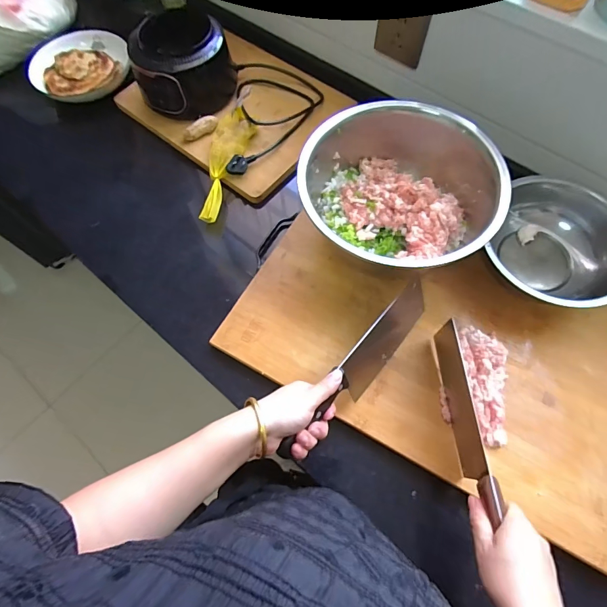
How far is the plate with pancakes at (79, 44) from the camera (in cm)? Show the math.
Edges: (27, 66), (130, 66)
Actual size: about 21.1 cm
Apparent size = 130 - 27 = 103 px
Focal length: about 370 px
Distance = focal length * actual size / apparent size = 370 * 21.1 / 103 = 75.8 cm
